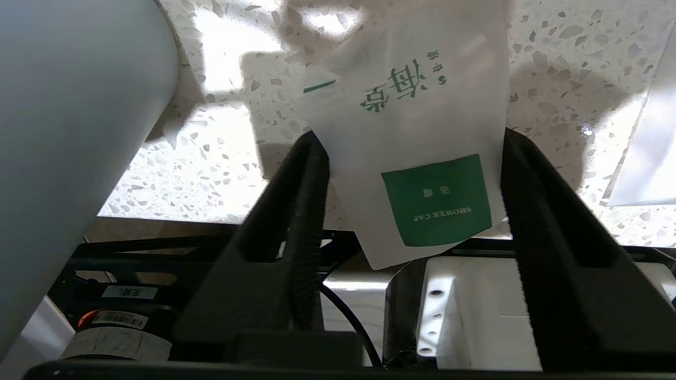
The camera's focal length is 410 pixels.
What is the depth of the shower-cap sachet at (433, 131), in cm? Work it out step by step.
Physical size: about 7.5 cm
Opposite edges: (388, 15), (474, 236)
Size in the image = sqrt((474 - 388)^2 + (236 - 15)^2) = 237 px
Distance from the camera = focal length * physical size / size in the image = 410 * 7.5 / 237 = 13.0 cm
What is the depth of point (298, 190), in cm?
11.2
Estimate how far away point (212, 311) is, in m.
0.075
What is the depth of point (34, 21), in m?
0.075
